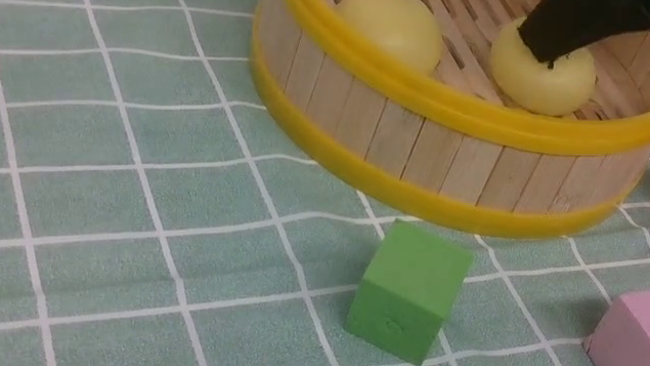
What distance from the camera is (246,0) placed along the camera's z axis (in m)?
0.509

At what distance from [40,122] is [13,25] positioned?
2.69 inches

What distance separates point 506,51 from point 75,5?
0.213 meters

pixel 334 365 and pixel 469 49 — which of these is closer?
pixel 334 365

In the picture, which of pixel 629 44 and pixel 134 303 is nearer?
pixel 134 303

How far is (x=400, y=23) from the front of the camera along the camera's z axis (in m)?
0.418

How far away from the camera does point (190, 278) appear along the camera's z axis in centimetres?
35.0

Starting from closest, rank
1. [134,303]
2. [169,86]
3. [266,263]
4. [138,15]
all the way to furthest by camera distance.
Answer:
[134,303] < [266,263] < [169,86] < [138,15]

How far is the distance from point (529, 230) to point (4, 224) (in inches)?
8.83

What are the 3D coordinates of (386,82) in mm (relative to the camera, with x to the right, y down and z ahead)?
(25, -42, 382)

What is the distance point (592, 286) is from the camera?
413 millimetres

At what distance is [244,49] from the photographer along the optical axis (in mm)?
473

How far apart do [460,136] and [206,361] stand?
0.141 m

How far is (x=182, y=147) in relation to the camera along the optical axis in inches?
15.91

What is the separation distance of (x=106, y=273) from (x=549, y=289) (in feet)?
0.620

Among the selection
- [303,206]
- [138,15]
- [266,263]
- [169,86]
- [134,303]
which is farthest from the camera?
[138,15]

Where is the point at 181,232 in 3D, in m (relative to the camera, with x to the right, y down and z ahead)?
(-0.056, 0.019, 0.367)

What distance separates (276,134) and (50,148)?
0.100 meters

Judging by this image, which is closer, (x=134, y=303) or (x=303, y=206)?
(x=134, y=303)

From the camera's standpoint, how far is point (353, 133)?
40.6 centimetres

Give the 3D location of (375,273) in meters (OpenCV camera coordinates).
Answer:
(0.018, 0.033, 0.332)

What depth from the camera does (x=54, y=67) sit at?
42.0 cm

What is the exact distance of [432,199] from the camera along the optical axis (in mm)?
407
